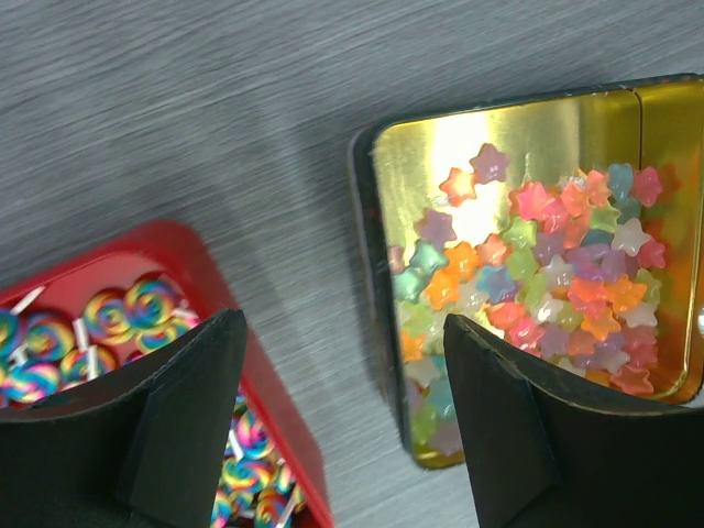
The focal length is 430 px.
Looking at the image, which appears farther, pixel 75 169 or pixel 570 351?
pixel 570 351

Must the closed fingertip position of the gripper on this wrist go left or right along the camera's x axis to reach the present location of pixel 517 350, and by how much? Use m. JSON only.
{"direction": "right", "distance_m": 0.043}

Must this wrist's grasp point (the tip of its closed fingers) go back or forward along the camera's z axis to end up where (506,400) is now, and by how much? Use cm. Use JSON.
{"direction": "back", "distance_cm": 5.9}

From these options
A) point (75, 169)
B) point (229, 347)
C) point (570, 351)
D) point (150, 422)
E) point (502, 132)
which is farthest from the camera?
point (570, 351)

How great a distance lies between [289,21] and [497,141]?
121 mm

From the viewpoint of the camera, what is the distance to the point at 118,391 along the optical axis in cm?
7.8

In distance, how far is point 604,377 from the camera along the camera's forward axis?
25.9cm

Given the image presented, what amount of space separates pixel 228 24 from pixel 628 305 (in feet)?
0.86

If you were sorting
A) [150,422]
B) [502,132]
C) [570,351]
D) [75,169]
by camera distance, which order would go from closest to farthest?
[150,422]
[75,169]
[502,132]
[570,351]

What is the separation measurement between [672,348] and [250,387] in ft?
0.77

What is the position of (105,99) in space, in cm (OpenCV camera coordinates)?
(-11.5, -7.7, 19.8)

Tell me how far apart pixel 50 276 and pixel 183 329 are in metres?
0.06

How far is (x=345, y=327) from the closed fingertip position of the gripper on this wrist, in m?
0.10

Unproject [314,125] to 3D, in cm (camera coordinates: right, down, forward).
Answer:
(-2.0, -7.1, 21.7)

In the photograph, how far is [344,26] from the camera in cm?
20.8

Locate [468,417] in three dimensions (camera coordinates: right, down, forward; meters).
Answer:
(0.032, 0.042, 0.118)

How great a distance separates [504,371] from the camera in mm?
92

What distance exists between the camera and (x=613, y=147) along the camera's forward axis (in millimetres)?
236

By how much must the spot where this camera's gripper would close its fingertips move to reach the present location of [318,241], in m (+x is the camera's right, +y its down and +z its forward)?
(-0.015, -0.032, 0.083)

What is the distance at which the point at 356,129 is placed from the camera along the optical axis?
221 millimetres

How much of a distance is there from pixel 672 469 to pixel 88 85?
0.787ft

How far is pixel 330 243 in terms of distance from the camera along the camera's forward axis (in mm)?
234

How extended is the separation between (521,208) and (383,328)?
10.4cm

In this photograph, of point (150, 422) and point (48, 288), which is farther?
point (48, 288)

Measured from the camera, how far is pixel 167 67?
0.654 ft

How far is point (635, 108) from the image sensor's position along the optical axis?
228 mm

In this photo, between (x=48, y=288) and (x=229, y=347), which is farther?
(x=48, y=288)
